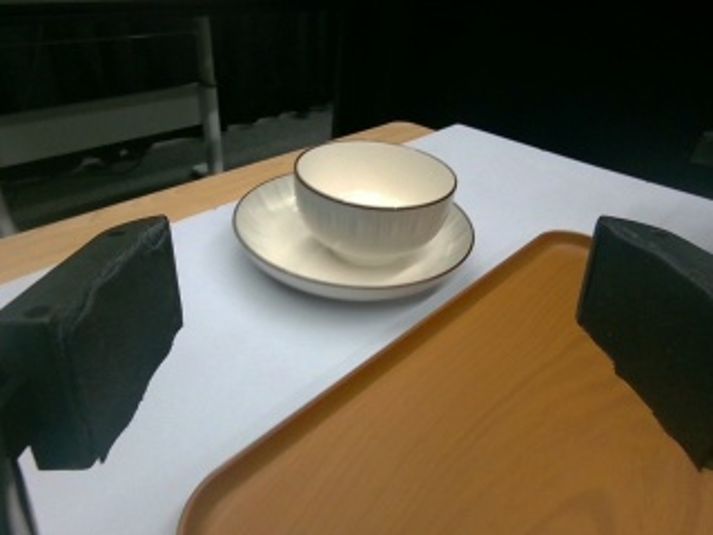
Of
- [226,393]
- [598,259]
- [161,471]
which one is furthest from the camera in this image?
[226,393]

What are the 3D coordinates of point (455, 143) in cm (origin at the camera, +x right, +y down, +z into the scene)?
(12.7, -15.8, 62.2)

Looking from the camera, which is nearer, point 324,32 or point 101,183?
point 101,183

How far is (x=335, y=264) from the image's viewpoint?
1.206ft

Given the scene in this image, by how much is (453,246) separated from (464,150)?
27.2 centimetres

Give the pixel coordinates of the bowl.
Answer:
[375, 199]

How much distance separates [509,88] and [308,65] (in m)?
1.94

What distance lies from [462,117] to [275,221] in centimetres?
91.2

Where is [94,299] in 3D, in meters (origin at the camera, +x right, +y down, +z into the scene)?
(-0.038, 0.005, 0.069)

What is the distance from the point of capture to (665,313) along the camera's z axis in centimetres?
8.1

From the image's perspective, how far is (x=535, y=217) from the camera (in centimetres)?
46.3

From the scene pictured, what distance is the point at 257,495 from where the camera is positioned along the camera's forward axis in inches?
8.28

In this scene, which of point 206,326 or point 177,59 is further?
point 177,59

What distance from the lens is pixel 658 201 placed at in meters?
0.51

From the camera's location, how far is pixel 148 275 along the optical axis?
0.278 ft

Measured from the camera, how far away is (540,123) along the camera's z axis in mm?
1011

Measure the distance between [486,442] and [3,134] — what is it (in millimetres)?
1693

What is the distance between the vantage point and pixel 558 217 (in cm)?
46.6
